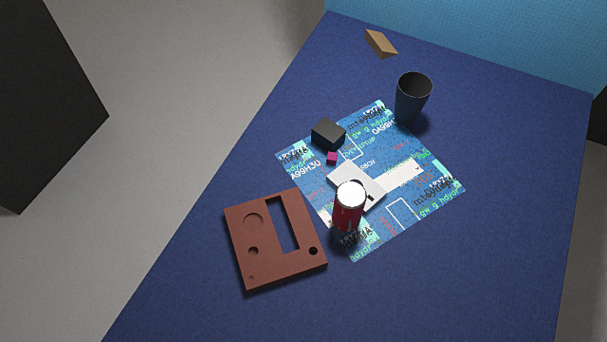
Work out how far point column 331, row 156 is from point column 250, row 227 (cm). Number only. 26.5
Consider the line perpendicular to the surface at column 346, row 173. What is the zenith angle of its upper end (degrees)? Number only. 0
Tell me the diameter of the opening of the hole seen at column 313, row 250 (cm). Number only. 1.9
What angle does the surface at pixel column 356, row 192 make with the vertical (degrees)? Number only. 90
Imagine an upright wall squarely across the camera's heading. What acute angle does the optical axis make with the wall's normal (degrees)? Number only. 58
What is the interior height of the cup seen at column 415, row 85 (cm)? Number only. 12.3
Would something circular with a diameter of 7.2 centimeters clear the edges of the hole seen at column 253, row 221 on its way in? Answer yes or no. no
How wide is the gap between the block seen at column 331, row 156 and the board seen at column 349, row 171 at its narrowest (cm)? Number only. 1.2
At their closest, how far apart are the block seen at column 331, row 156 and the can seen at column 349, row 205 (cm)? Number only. 11.3
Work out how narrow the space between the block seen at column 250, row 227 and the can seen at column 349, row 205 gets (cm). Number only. 4.7
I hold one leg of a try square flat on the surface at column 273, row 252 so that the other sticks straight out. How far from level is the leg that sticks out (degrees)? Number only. 90
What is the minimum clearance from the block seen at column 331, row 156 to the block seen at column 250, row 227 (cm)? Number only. 10.3
